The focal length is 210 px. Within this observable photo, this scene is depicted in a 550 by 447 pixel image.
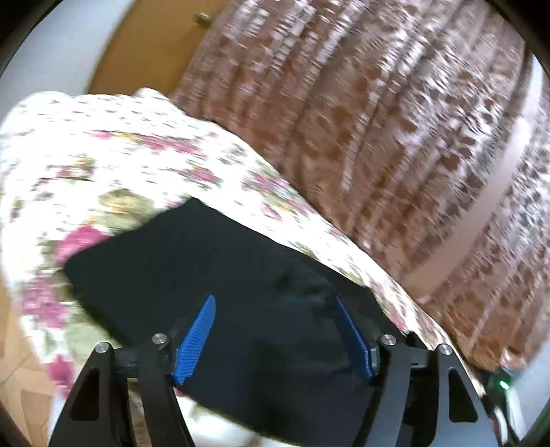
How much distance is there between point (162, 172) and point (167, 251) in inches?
6.84

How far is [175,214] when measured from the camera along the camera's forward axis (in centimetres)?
21.6

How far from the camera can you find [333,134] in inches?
19.26

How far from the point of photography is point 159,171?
0.918 feet

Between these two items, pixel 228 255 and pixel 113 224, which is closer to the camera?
pixel 113 224

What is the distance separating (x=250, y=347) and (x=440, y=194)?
59.4cm

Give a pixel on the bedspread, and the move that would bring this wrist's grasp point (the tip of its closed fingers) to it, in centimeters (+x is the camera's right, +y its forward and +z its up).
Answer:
(113,144), offset (-24.4, 10.1, 18.0)

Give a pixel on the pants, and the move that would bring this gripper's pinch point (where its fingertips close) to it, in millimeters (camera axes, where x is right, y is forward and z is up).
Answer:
[213,268], offset (-56, 64, 7)

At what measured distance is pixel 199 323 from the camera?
91 mm

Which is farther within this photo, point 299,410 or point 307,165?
point 307,165

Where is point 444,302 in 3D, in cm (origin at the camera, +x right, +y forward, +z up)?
(63.0, 56.0, -23.1)

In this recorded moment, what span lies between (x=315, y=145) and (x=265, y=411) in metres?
0.58

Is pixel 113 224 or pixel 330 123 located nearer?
pixel 113 224

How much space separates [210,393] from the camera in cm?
11.2

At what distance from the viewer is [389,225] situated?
1.839ft

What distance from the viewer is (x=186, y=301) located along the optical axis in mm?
153

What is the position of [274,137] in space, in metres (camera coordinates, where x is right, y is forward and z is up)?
(0.005, 0.563, 0.298)

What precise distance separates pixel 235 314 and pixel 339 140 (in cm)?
49.5

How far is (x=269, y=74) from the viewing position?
1.495ft
